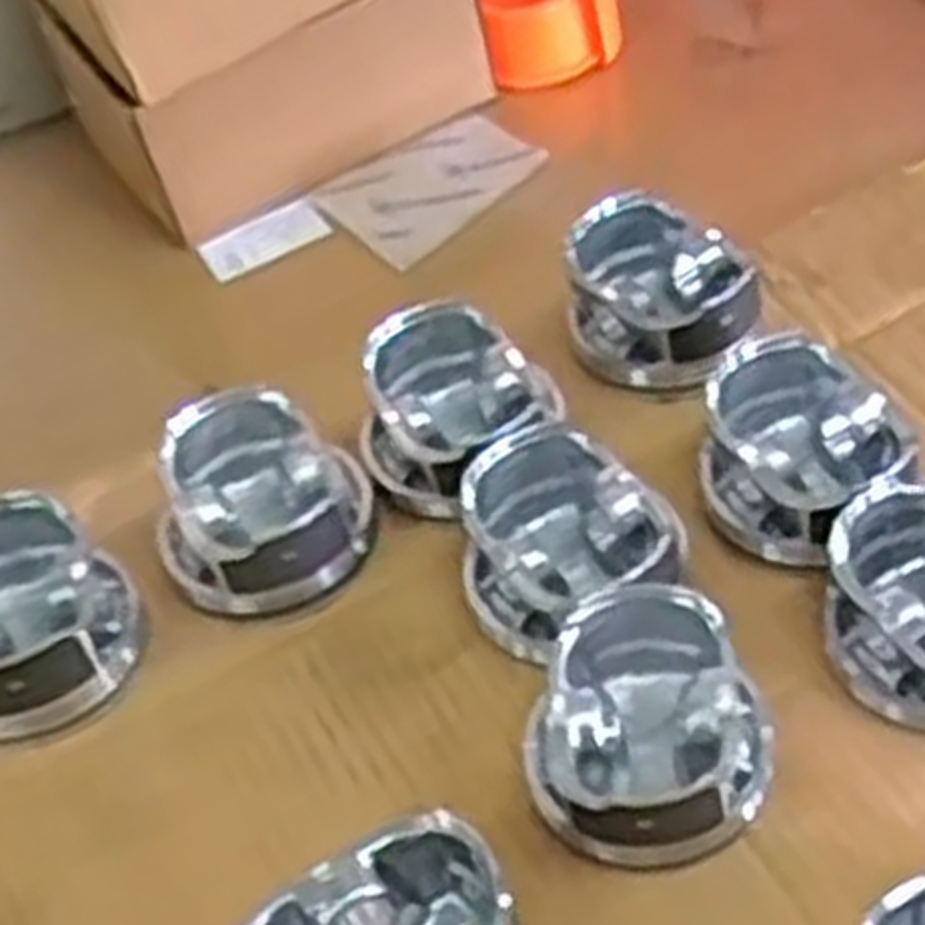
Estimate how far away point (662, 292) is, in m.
0.669
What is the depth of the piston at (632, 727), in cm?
54.7
